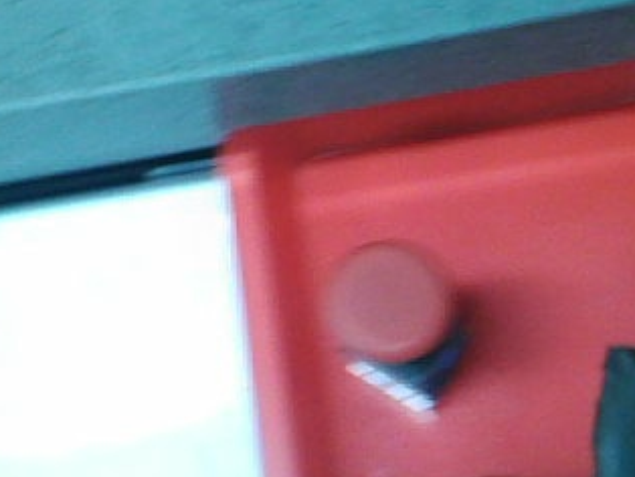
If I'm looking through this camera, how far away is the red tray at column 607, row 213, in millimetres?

~373 mm

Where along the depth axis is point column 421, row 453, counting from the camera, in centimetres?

~35.2 cm

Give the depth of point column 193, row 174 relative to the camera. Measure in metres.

~0.410 m

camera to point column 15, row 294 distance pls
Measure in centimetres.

~40.2 cm

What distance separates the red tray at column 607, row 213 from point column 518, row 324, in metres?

~0.054 m

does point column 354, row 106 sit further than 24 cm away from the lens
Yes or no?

yes

